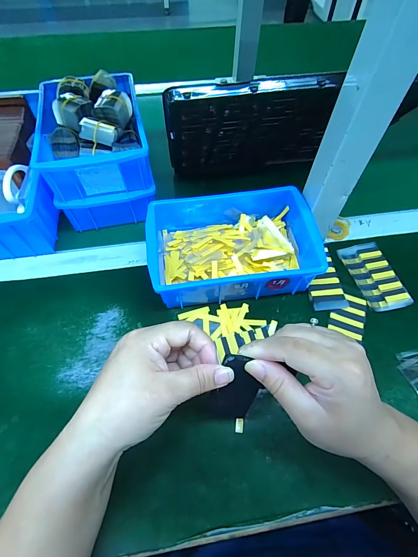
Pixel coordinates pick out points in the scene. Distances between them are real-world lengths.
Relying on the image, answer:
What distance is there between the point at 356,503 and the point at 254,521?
9.5 centimetres

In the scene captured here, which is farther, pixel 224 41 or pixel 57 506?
pixel 224 41

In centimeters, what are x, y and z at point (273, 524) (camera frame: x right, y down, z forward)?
(5.7, 21.7, 26.1)

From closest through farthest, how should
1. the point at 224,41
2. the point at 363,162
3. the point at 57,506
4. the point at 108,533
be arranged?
the point at 57,506
the point at 108,533
the point at 363,162
the point at 224,41

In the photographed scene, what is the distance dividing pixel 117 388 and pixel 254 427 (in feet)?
0.566

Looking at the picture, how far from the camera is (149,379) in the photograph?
19.6 centimetres

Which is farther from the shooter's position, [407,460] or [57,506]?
[407,460]

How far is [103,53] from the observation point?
81.3 centimetres

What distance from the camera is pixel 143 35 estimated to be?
2.634ft

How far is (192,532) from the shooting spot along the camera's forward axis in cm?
25.7

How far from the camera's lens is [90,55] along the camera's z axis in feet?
2.657

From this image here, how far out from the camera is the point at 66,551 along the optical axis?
0.189 meters

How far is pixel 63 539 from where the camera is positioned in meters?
0.184

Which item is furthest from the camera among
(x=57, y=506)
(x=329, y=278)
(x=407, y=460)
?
(x=329, y=278)

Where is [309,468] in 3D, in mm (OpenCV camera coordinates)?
(96, 182, 282)

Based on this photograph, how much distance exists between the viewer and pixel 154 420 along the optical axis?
0.622ft

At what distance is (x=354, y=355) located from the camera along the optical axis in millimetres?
191

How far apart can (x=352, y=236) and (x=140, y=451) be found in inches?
15.45

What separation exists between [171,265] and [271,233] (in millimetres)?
140

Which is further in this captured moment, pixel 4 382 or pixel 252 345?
pixel 4 382

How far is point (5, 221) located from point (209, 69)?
2.509ft

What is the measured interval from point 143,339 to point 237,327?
0.552 feet

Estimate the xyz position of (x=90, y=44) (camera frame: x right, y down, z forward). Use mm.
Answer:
(-322, -636, 799)
